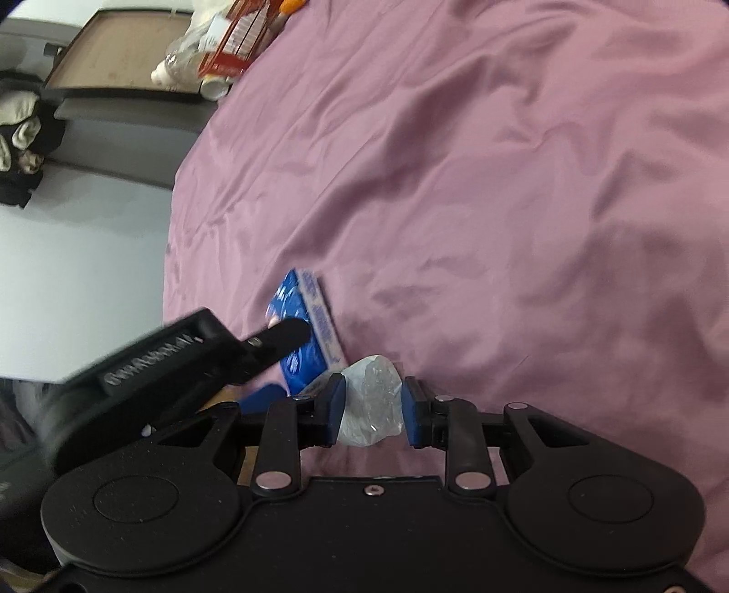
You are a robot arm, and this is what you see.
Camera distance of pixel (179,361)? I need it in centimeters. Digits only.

9.4

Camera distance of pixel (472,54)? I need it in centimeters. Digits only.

12.8

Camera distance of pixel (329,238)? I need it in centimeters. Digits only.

20.8

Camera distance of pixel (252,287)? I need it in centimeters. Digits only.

28.2

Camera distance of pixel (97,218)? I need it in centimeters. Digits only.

105.6

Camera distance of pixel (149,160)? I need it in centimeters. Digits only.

111.5

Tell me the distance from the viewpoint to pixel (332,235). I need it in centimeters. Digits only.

20.6

